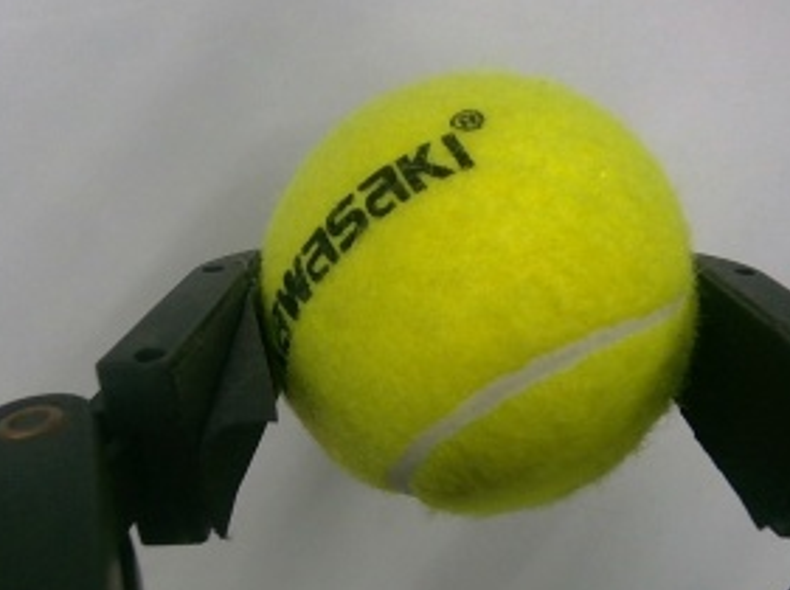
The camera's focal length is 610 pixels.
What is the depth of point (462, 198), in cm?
6.5
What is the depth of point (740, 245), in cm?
17.6
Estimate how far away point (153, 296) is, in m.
0.159
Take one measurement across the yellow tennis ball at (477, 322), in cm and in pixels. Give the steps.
True size ≈ 5.6 cm
Endpoints: (477, 74), (477, 512)
Apparent size = 512 − 74 = 438 px
